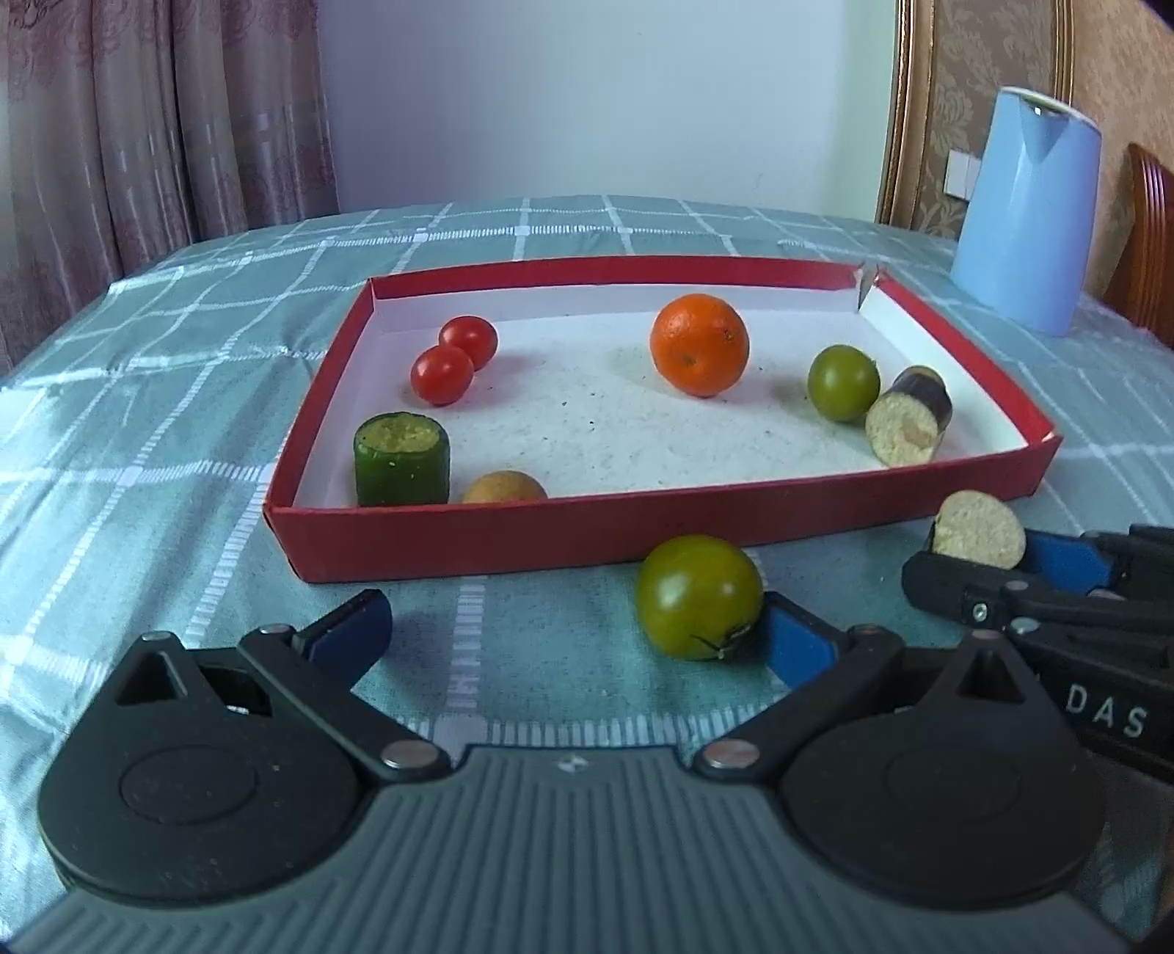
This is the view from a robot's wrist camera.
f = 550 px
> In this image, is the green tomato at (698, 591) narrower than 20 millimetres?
No
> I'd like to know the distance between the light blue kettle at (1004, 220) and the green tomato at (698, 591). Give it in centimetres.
My estimate is 50.9 centimetres.
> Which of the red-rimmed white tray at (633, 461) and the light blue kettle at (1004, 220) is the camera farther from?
the light blue kettle
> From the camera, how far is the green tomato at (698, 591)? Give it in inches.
5.0 inches.
